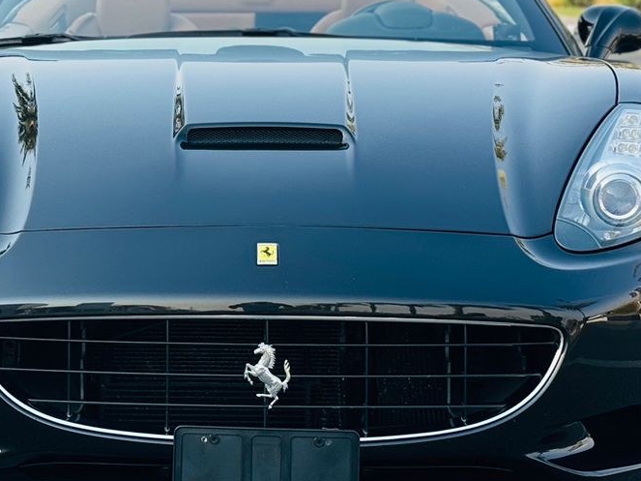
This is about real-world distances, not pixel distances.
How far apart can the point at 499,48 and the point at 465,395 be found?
1.31 meters

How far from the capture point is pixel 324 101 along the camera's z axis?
3540 millimetres

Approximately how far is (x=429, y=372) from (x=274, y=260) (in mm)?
328

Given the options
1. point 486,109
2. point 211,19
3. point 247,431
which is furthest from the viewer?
point 211,19

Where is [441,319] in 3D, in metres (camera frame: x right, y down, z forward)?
(0.20, 0.13, 3.04)

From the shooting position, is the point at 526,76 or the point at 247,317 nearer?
the point at 247,317

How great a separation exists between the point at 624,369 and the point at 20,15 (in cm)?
201

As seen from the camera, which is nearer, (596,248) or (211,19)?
(596,248)

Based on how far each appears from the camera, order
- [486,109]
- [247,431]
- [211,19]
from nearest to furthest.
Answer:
1. [247,431]
2. [486,109]
3. [211,19]

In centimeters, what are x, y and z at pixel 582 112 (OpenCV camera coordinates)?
(52, -25, 356)

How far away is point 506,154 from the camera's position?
339 cm

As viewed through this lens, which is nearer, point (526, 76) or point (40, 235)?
point (40, 235)

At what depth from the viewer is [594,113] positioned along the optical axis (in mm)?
3570

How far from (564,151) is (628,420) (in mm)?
522

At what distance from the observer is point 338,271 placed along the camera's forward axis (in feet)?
10.1

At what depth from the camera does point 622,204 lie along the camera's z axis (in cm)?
334

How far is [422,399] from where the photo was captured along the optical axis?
10.2 ft

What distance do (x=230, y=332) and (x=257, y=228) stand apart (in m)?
0.19

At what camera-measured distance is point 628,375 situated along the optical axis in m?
3.16

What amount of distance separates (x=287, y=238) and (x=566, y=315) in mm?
495

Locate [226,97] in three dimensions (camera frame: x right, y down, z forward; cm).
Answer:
(-19, -28, 353)

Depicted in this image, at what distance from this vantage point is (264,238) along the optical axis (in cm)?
310

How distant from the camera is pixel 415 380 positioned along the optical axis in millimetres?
3099
